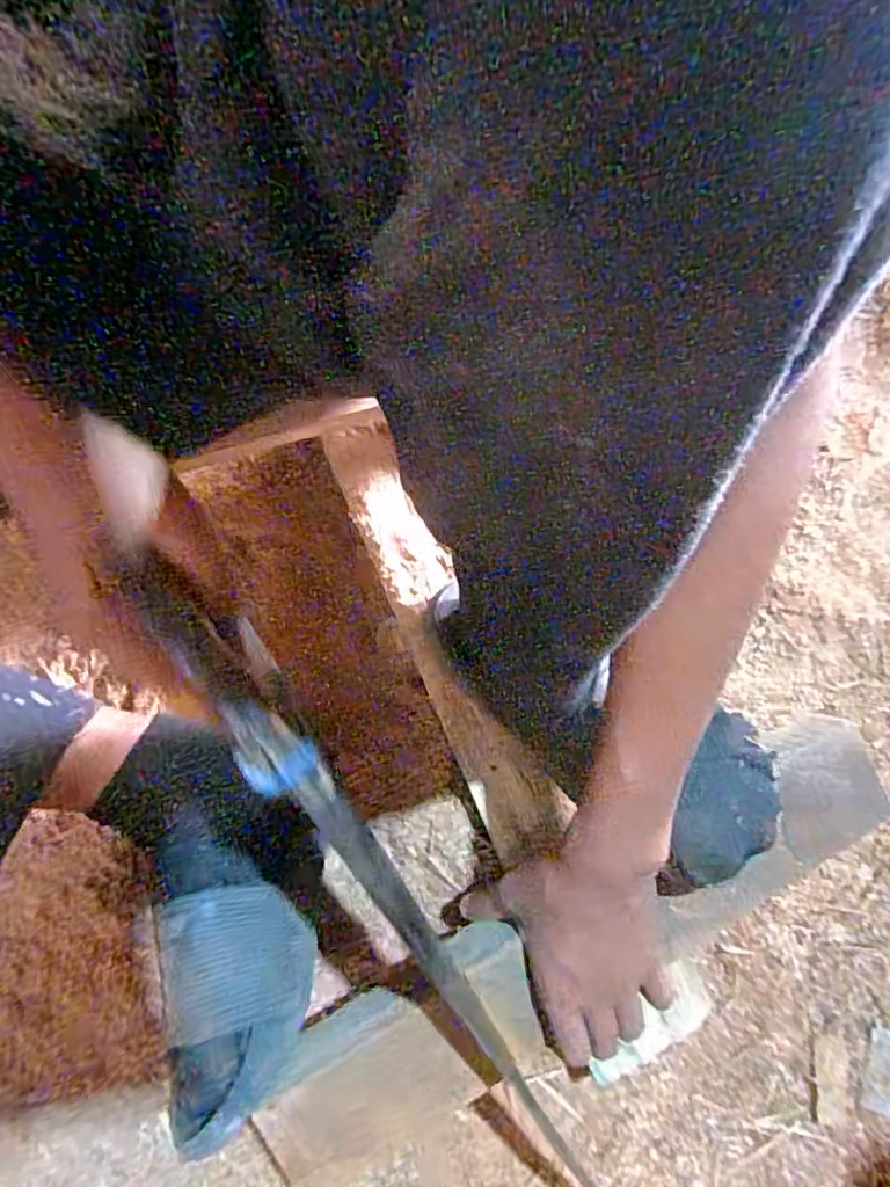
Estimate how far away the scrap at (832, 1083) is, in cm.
44.0
